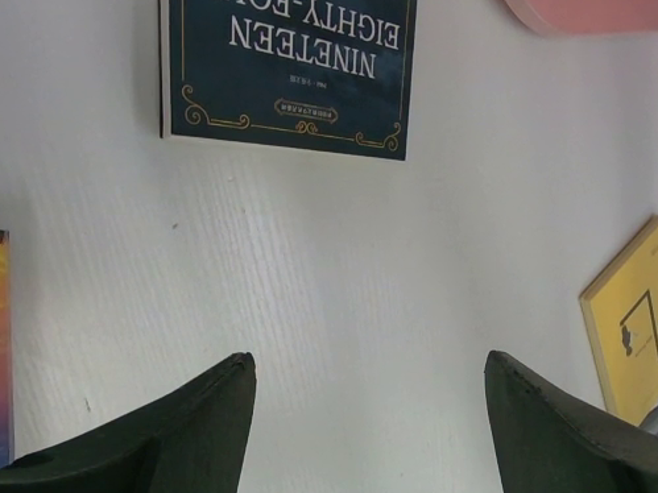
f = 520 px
Q: Can you confirm the jaws are lined up with the navy book near 293,65 to within 5 centimetres?
A: Yes
Q: How far away along the pointing direction is the navy book near 293,65 from the gripper fingertips? Say it as you would aloud.
A: Eighteen centimetres
